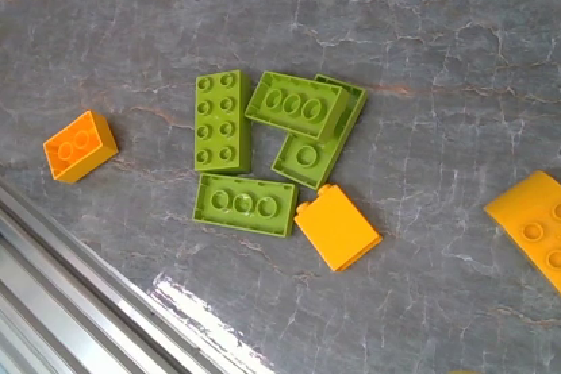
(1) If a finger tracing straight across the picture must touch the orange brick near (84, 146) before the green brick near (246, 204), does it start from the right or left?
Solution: Left.
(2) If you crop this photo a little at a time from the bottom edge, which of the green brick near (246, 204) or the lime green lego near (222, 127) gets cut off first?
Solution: The green brick.
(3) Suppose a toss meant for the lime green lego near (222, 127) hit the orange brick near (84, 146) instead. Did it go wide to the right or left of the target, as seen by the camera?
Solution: Left.
